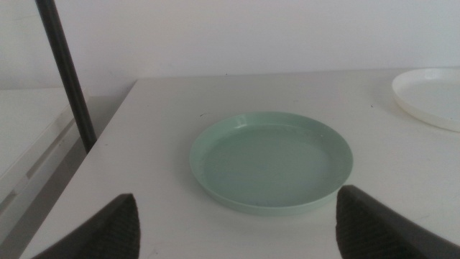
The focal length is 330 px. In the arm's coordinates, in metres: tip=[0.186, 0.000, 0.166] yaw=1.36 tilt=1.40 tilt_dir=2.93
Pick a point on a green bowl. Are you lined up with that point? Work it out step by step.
Green bowl: pixel (272, 161)
Where the gripper would land if lowered vertically: below the image
Gap right in the image ≈ 0.048 m
Gap up in the image ≈ 0.237 m
Image right, in the arm's axes = (cos(yaw), sin(yaw)) = (cos(1.36), sin(1.36)) = (0.209, 0.978)
Image up, in the arm's axes = (-sin(yaw), cos(yaw)) = (-0.978, 0.209)
Move = gap right · image right + gap up · image up = 0.048 · (0.209, 0.978) + 0.237 · (-0.978, 0.209) = (-0.222, 0.096) m
New position = tip + move = (0.186, 0.000) + (-0.222, 0.096) = (-0.036, 0.096) m
Distance to move = √((-0.222)² + 0.096²) = 0.242 m
Lined up (within 0.02 m)? 0.242 ≥ 0.02, so no
